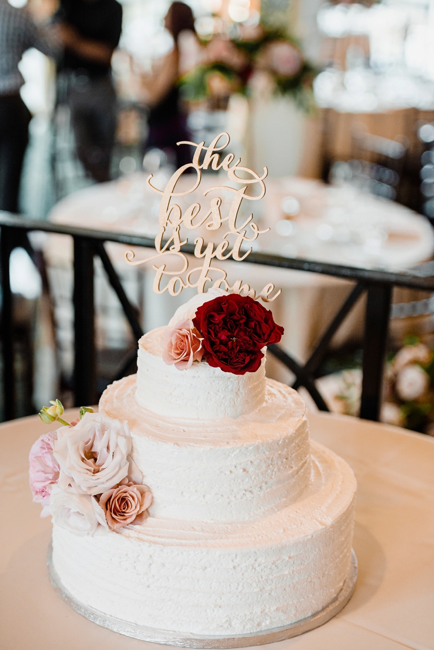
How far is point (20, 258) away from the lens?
5066 millimetres

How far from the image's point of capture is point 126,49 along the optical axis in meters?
8.69

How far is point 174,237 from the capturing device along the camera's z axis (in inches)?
50.6

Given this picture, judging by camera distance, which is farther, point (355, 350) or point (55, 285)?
point (355, 350)

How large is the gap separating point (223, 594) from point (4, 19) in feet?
17.0

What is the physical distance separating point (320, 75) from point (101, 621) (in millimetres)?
8780

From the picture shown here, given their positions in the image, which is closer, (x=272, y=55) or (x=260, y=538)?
(x=260, y=538)

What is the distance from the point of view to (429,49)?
366 inches

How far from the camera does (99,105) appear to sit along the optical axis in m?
6.98

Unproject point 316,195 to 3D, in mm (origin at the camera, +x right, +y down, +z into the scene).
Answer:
(619, -812, 4270)

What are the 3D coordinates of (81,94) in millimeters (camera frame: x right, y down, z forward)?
(-1346, -2283, 6777)

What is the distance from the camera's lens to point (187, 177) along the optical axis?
4.94 m

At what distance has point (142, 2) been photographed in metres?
8.66

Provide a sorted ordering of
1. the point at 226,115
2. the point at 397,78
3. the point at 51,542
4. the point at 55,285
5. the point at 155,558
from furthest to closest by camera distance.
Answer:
the point at 397,78, the point at 226,115, the point at 55,285, the point at 51,542, the point at 155,558

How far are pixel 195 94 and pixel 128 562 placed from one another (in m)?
3.87

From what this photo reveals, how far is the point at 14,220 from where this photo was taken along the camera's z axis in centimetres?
231

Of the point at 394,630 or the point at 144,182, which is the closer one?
the point at 394,630

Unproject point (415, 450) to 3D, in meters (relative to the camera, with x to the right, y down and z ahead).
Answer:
(0.53, 0.33, 1.81)

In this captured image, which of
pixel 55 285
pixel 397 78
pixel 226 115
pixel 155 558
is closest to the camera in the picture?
pixel 155 558

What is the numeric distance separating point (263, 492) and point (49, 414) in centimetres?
38

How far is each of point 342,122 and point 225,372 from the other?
8.66 meters

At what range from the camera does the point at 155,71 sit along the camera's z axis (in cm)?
665

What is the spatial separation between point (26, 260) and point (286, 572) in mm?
4199
